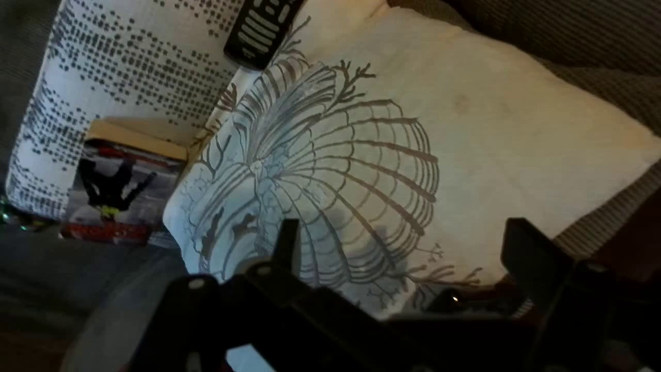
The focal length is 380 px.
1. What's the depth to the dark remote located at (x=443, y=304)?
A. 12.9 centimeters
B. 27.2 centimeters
B
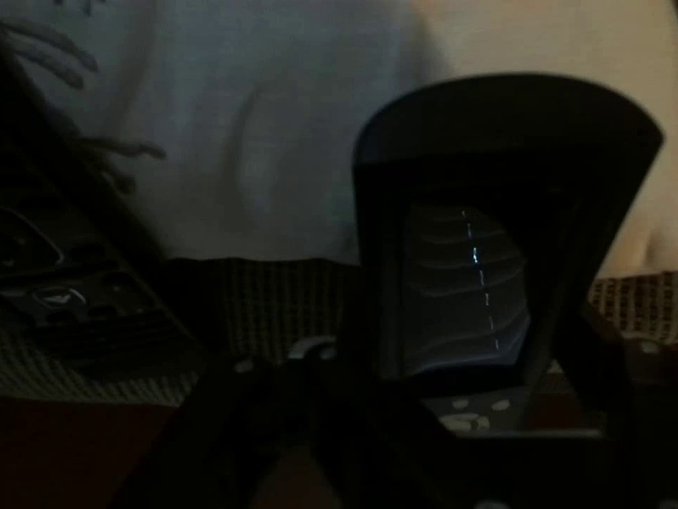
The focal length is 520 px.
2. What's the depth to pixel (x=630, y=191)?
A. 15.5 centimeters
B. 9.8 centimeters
B
